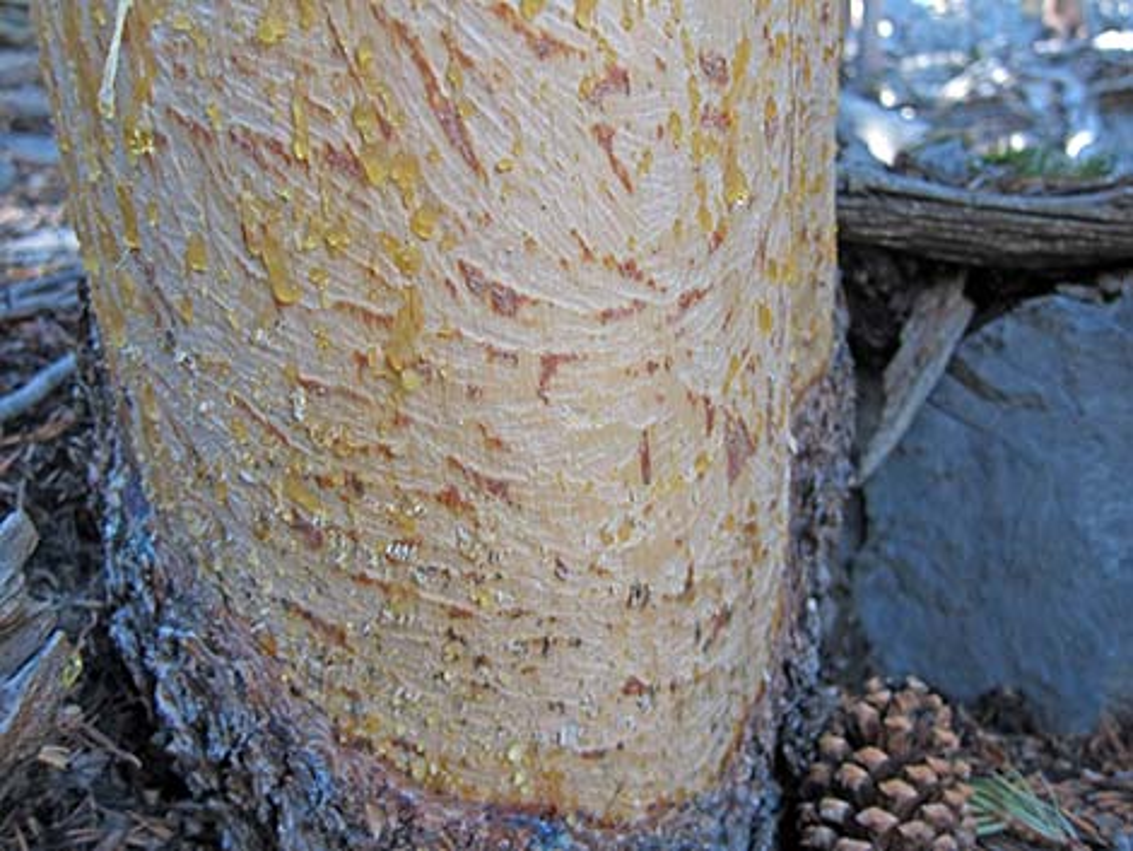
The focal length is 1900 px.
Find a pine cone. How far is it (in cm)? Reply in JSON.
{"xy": [888, 777], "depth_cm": 82.8}
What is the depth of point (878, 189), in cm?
102.8
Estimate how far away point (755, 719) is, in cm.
79.8
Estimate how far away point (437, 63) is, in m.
0.644
